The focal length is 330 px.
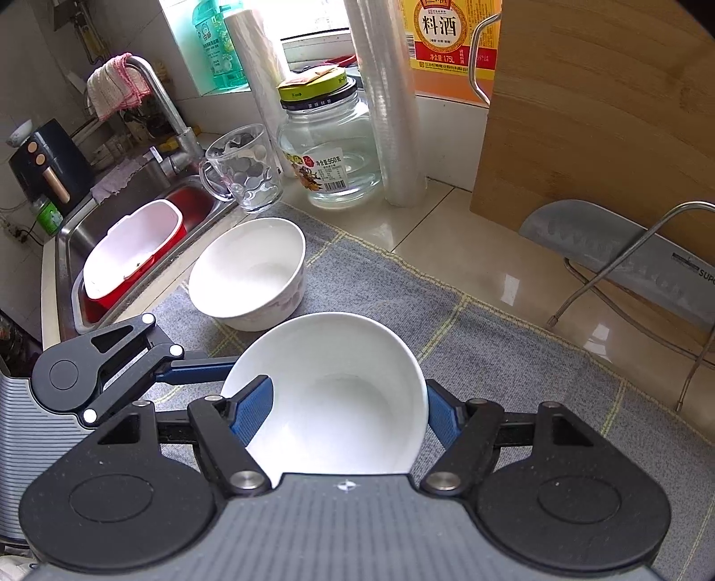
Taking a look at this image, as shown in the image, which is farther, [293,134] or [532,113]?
[293,134]

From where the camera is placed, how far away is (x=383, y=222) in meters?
0.34

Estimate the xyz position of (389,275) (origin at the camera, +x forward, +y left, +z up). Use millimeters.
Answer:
(286, -37, 27)

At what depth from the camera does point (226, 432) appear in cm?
7.2

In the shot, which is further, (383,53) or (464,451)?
(383,53)

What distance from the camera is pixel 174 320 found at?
31.9cm

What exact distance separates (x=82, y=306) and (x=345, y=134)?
48.3 centimetres

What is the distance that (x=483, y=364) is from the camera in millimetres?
222

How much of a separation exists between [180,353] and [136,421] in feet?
0.30

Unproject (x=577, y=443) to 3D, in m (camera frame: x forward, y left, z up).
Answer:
(0.065, -0.060, -0.035)

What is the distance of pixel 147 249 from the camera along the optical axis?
0.53m

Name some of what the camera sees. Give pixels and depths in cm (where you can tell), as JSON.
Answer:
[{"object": "glass jar", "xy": [331, 147]}, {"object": "plain white bowl", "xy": [340, 393], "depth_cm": 15.3}, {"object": "wire rack", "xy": [611, 266]}, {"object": "sink", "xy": [134, 214], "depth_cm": 50.6}]

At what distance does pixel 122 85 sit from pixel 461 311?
61.8 cm

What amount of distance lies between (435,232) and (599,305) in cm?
17.2

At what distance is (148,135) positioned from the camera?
786 mm

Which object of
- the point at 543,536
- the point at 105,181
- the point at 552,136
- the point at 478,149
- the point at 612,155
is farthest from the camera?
the point at 105,181

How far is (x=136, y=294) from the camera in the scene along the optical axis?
1.196ft

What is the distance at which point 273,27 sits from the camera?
0.28 metres
